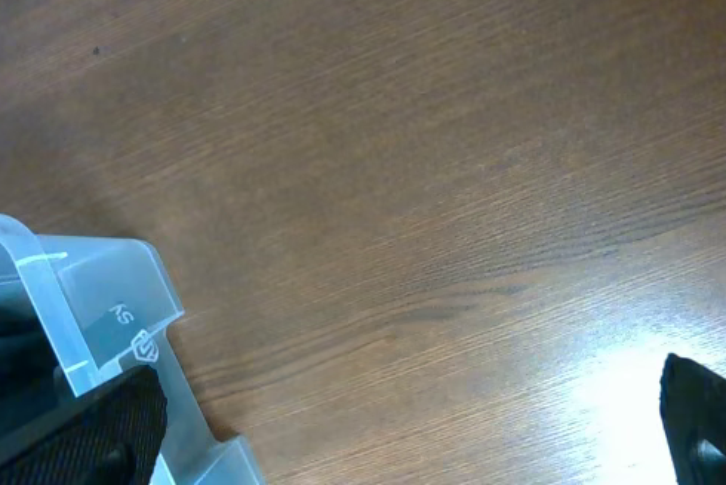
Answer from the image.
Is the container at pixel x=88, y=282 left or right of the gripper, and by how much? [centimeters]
16.8 cm left.
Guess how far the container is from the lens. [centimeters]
26.3 cm.
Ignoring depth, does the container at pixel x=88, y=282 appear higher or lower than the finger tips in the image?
Higher.
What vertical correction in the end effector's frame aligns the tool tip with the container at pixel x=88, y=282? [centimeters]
7.1 cm down.
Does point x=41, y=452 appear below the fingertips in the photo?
Yes.
